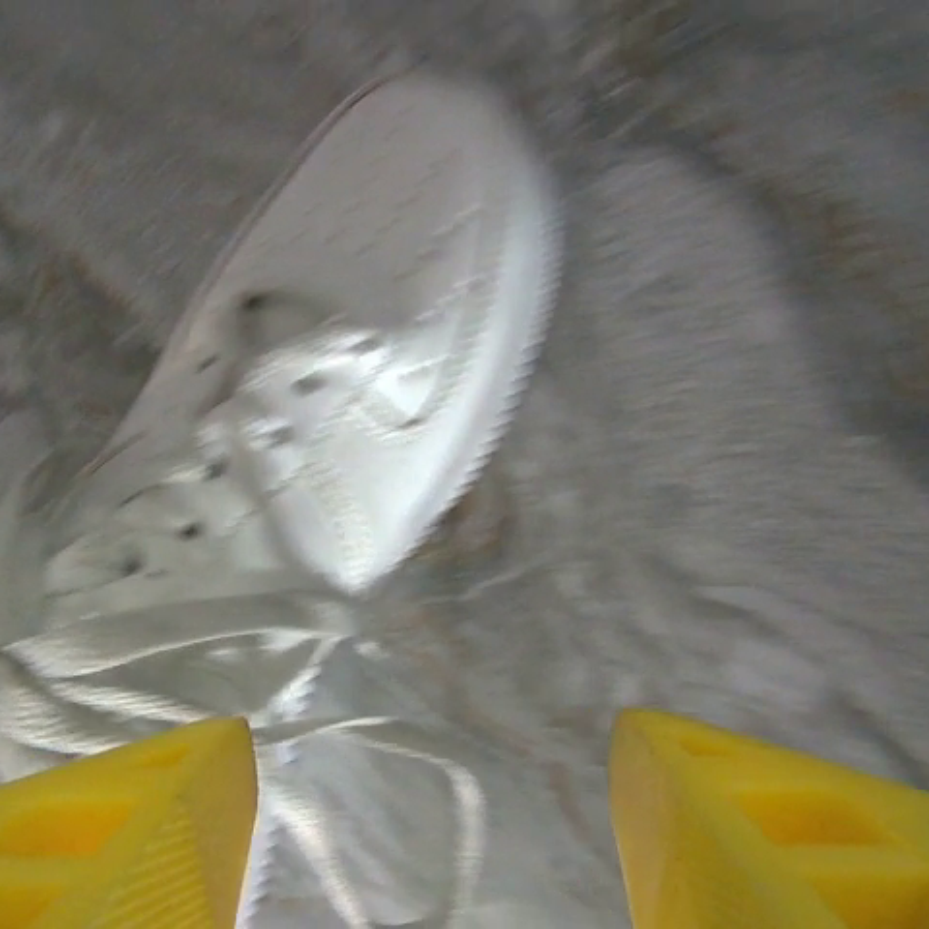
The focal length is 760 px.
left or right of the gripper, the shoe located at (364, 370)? Pretty sure it's left.
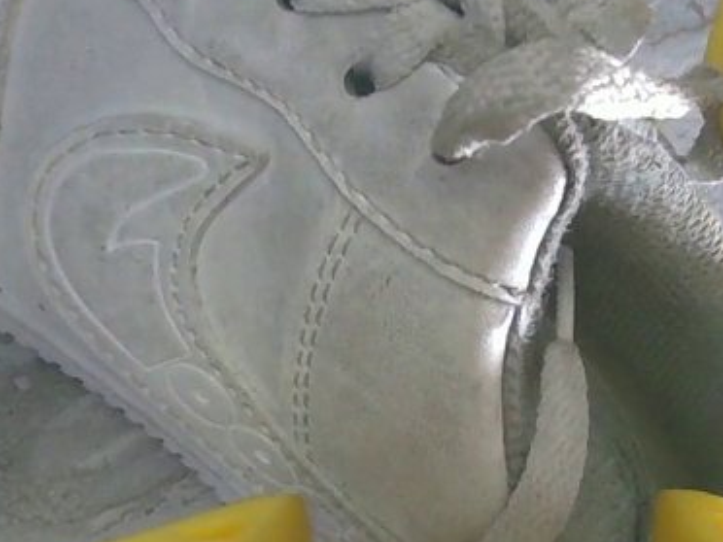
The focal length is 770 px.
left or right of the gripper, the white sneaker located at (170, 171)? Pretty sure it's left.
